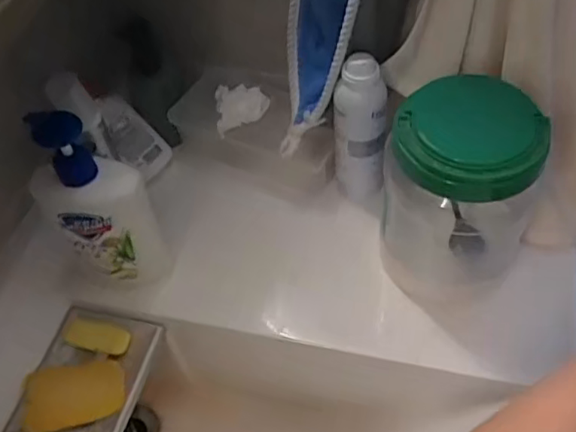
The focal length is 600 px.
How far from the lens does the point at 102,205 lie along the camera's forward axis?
0.50 meters

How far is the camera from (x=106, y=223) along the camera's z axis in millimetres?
513

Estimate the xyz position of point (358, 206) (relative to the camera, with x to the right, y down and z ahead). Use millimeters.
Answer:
(74, -10, 627)

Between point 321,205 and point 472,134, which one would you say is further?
point 321,205

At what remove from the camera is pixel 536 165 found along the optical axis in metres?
0.44

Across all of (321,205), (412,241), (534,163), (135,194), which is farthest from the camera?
(321,205)

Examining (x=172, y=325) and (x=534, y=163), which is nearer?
(x=534, y=163)

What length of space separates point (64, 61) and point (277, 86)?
0.22 meters

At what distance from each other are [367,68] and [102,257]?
0.29m

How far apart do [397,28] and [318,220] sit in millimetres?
215

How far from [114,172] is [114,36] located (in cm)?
16.8

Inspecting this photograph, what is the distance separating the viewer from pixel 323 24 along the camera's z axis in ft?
1.94

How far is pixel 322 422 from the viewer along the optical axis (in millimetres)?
631

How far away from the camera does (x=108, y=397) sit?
549 mm

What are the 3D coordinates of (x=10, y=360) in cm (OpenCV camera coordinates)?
(-25.7, 13.5, 57.3)

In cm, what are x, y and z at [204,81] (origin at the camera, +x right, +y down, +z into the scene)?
(-9.5, -15.4, 69.2)

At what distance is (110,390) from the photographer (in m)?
0.55

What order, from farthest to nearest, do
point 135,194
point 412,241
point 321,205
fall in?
point 321,205 → point 412,241 → point 135,194

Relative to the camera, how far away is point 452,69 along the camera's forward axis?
65.5 cm

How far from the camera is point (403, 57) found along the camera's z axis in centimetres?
55.4

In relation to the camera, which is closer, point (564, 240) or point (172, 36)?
point (564, 240)

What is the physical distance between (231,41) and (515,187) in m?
0.35

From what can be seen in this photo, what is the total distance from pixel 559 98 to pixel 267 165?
0.988 feet
